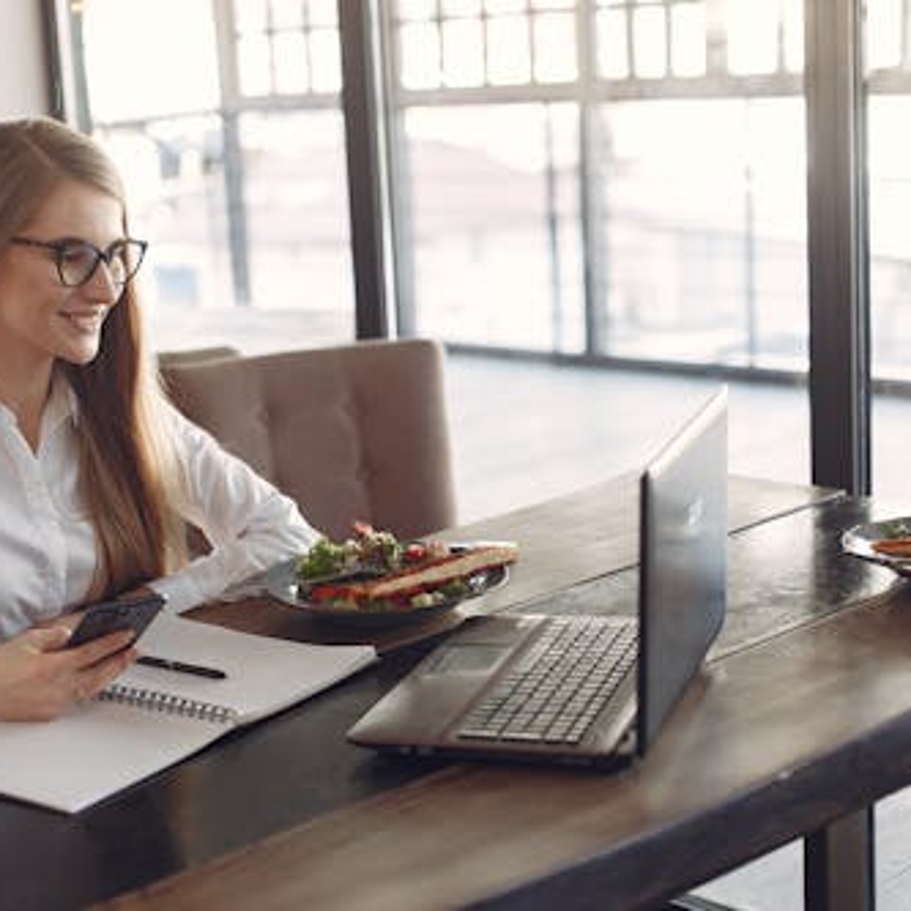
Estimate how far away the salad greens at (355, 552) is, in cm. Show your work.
Edges: (296, 563), (403, 550)
Real size ≈ 11.9 cm
Apparent size = √((403 − 296)² + (563 − 550)²) = 108 px
Focal length ≈ 1950 px
Distance from the camera = focal length × real size / apparent size = 1950 × 11.9 / 108 = 214.9 cm
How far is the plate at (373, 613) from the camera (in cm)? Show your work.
Edges: (269, 596), (503, 584)
Real size ≈ 25.0 cm
Apparent size = √((503 − 269)² + (596 − 584)²) = 234 px
Distance from the camera = focal length × real size / apparent size = 1950 × 25.0 / 234 = 208.3 cm
